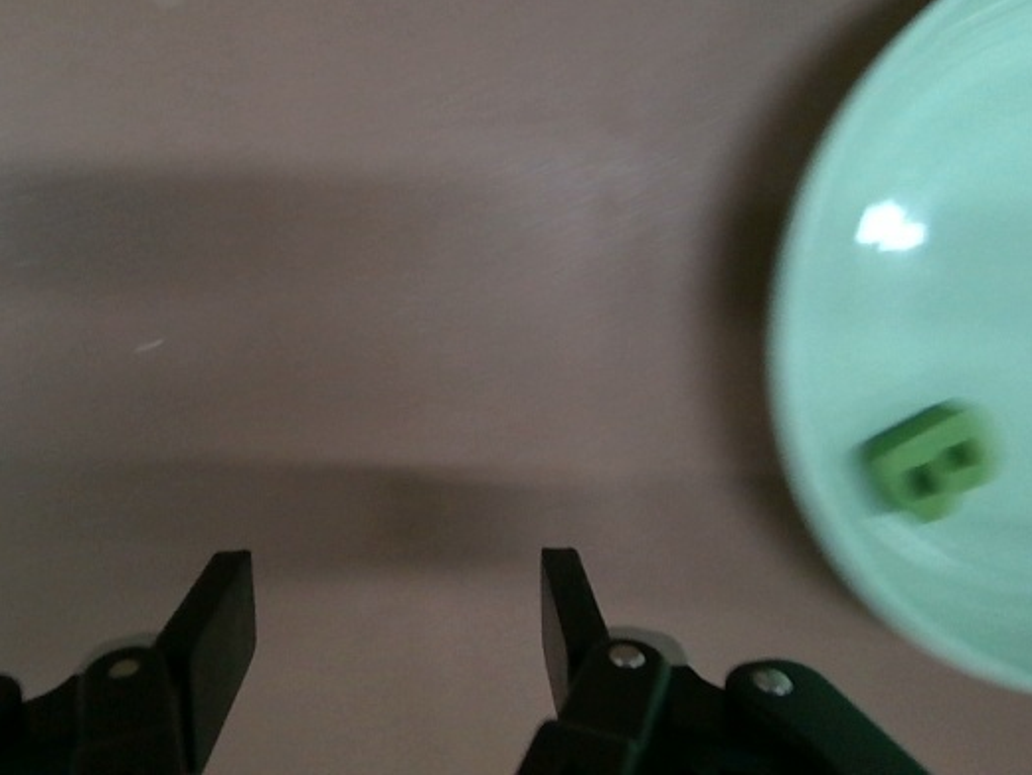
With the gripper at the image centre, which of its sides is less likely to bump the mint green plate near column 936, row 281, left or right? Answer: left
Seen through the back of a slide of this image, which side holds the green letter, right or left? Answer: left
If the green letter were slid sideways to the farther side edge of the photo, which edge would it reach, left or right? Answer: left
